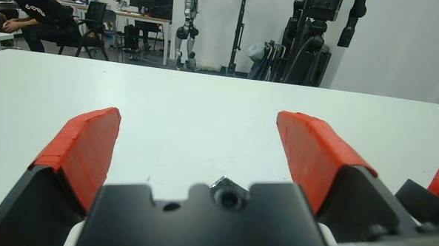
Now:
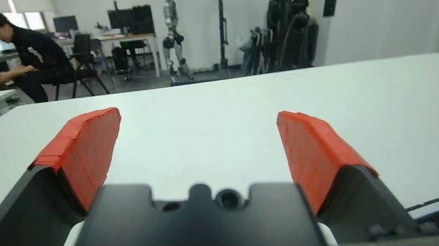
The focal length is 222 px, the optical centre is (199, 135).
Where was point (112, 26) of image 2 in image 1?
[131, 3]
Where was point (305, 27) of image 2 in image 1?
[318, 51]
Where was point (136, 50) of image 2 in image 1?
[149, 33]
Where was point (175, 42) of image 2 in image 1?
[189, 34]
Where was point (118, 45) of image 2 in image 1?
[132, 23]
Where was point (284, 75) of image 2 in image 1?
[283, 87]
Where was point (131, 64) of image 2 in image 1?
[141, 46]
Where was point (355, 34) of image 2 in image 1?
[364, 71]
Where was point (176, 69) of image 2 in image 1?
[183, 61]
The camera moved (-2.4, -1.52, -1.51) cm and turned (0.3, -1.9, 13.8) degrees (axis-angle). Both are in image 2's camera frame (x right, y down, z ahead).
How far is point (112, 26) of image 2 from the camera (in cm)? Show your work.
Match in image 1: (131, 3)
Lens distortion: small
Without the rotation = (131, 3) rotated by (-0.3, 1.9, -13.8) degrees = (110, 25)
Disparity in x = 110 - 112 = -2 px, too small to triangulate
Estimated depth: about 328.5 cm
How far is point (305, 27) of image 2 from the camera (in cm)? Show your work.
Match in image 1: (318, 51)
Lens distortion: small
Without the rotation = (318, 51) rotated by (-0.3, 1.9, -13.8) degrees = (303, 24)
Disparity in y = 24 - 27 = -3 px, too small to triangulate
Estimated depth: about 152.1 cm
